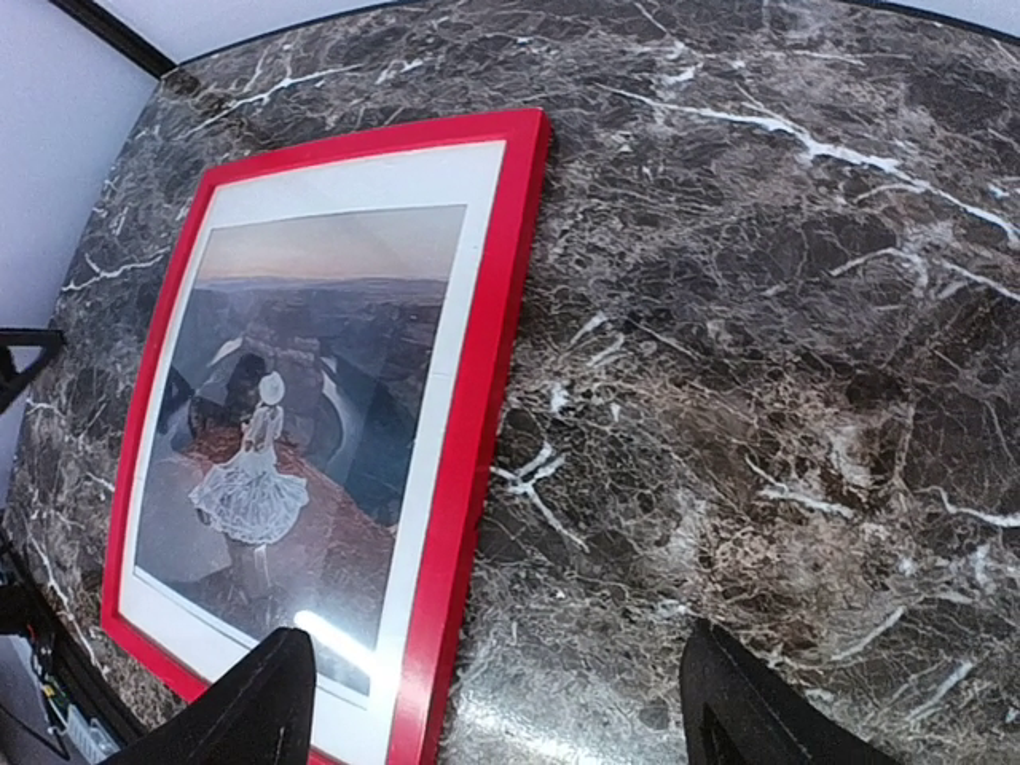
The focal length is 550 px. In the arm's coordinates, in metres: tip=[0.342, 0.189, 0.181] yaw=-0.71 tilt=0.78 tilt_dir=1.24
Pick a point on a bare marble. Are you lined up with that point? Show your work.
Bare marble: at (759, 431)
Going straight down, the gripper lands at: (622, 578)
Error right in the picture: about 0.070 m
Error up in the picture: about 0.066 m
Picture right, in the arm's axes = (cos(yaw), sin(yaw)) = (cos(-0.71), sin(-0.71)) = (0.758, -0.652)
Picture up, in the arm's axes = (-sin(yaw), cos(yaw)) = (0.652, 0.758)
Move = error right * picture right + error up * picture up = 0.070 * (0.758, -0.652) + 0.066 * (0.652, 0.758) = (0.096, 0.004) m
Target = tip + move = (0.342, 0.189) + (0.096, 0.004) = (0.438, 0.193) m
Distance to move = sqrt(0.096^2 + 0.004^2) = 0.096 m
Lined up (within 0.02 m)? 0.096 >= 0.02, so no
